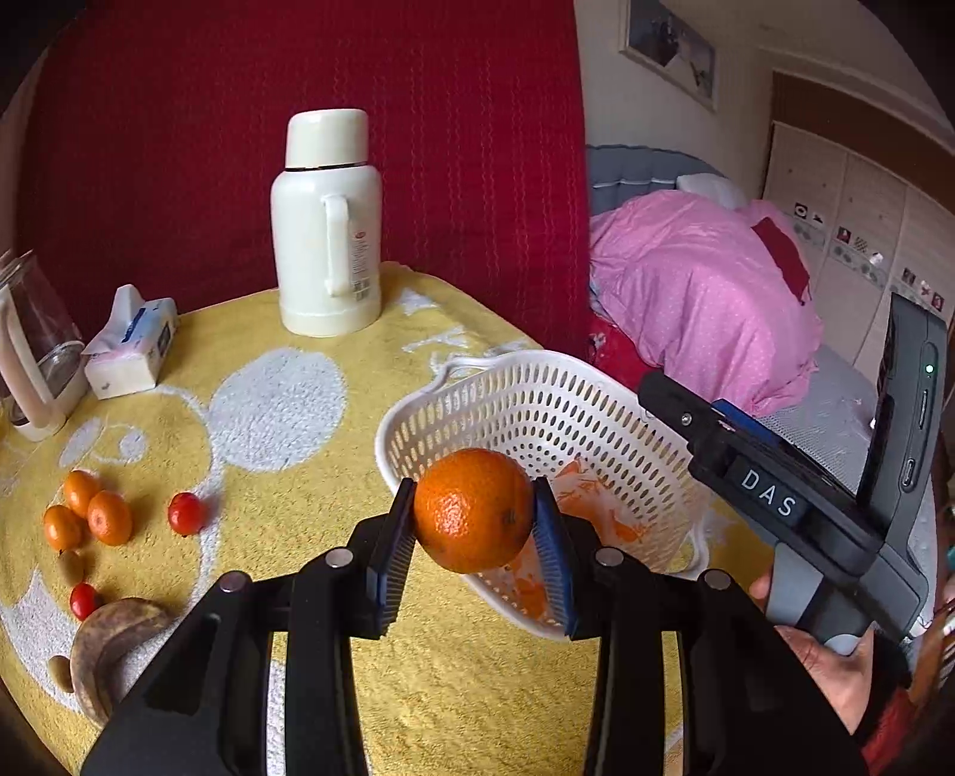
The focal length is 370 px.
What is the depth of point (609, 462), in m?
0.253
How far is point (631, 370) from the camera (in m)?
1.152
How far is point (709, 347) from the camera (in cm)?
88.7
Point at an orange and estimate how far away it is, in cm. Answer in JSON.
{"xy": [472, 508], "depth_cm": 9.4}
